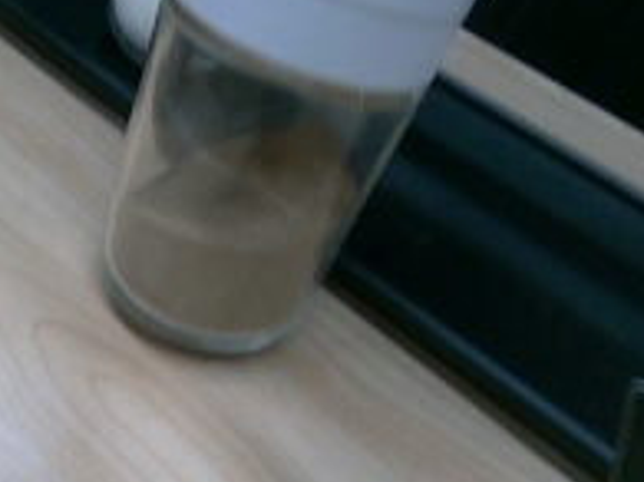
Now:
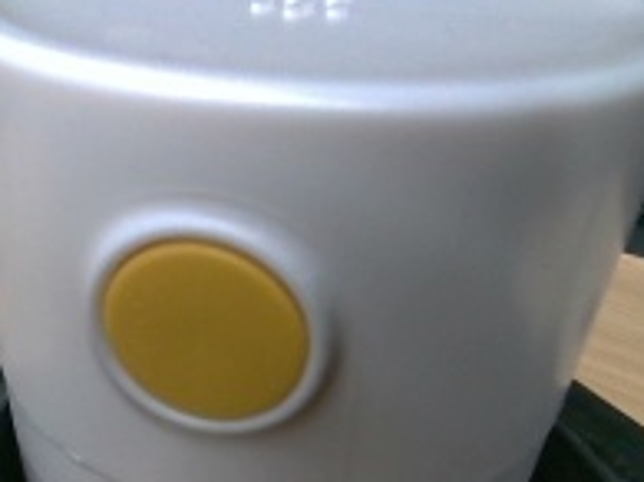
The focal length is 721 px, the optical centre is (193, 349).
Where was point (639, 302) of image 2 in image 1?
[624, 146]
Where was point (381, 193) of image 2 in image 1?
out of view
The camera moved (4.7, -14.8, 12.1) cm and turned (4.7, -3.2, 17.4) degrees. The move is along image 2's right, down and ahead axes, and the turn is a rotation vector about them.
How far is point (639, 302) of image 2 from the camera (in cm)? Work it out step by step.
Same point in image 1: (624, 146)
Lens distortion: small
Corrected for the turn = (624, 146) rotated by (-4.7, 3.2, -17.4) degrees = (594, 77)
Parallax in y = 77 - 302 = -225 px
Pixels from centre = 77 - 349 = -272 px
Depth = (focal length * move down - pixels from centre * move ahead) / parallax = (721 * (-14.8) - (-272) * 12.1) / (-225) = (-10670.8 - (-3291.2)) / (-225) = -7379.6 / (-225) = 32.8 cm
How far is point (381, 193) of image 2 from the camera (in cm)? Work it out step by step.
Same point in image 1: out of view, so can't triangulate
Depth by eye ≈ 3.6 cm
